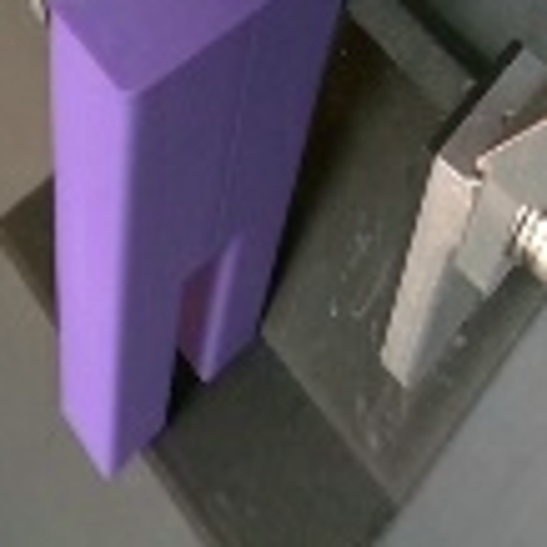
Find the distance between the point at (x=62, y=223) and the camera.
The depth is 14.3 cm.

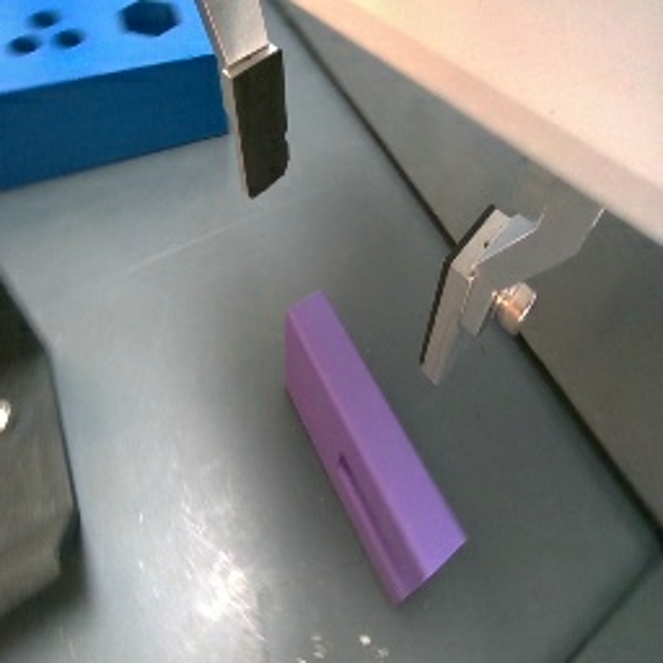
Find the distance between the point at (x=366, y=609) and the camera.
The depth is 18.1 cm.

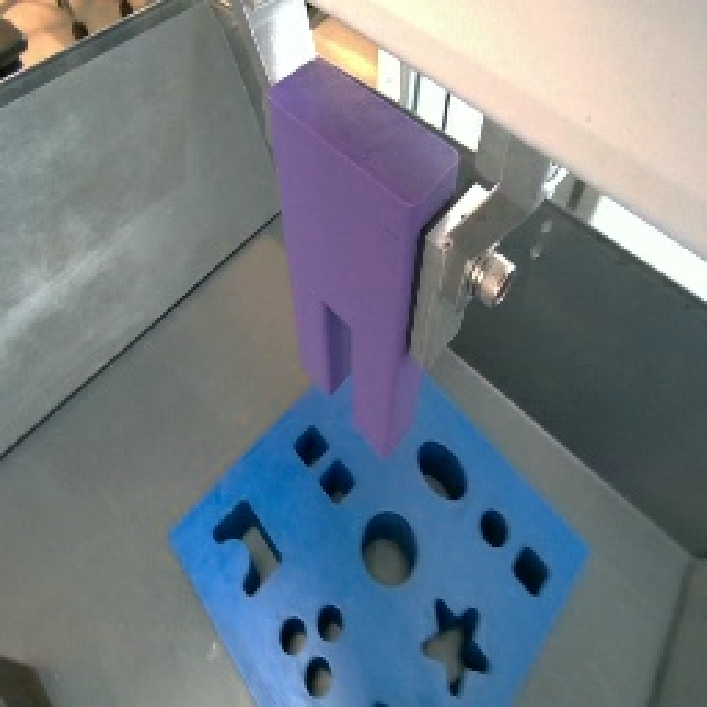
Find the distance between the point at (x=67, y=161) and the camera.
The depth is 43.7 cm.

